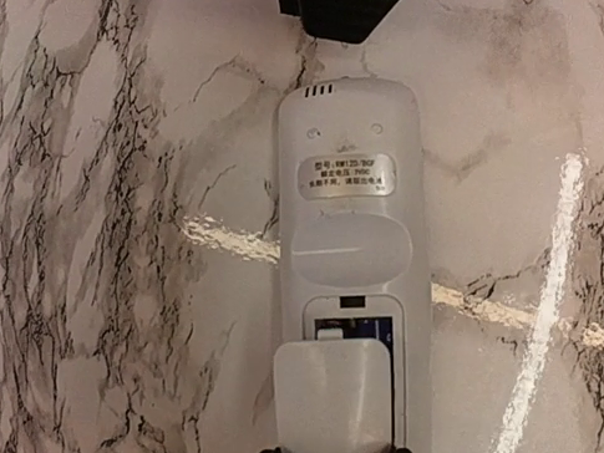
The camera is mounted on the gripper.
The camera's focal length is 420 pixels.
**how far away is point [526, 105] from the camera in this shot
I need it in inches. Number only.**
5.1

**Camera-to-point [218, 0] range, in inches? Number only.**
6.3

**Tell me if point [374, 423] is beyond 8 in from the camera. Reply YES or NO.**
NO.

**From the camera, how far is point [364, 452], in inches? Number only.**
3.3

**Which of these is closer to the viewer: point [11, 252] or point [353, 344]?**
point [353, 344]

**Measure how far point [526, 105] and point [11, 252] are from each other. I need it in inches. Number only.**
8.8

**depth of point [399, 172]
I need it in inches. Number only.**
4.5

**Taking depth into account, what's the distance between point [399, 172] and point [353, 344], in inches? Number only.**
2.0

